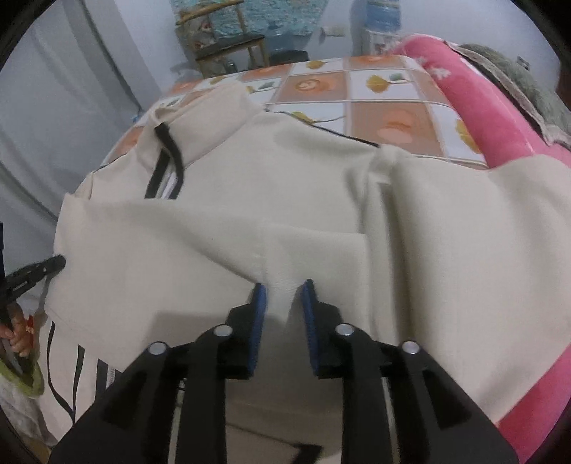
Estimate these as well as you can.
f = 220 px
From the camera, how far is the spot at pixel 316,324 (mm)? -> About 87 mm from the camera.
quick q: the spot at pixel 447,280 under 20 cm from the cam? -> yes
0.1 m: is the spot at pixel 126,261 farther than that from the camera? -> yes
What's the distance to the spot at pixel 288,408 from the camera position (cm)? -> The camera is 9.8 cm from the spot at pixel 288,408.
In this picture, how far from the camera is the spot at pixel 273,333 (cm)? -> Roughly 11.8 cm.
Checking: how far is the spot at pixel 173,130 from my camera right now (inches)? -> 7.2 in from the camera.
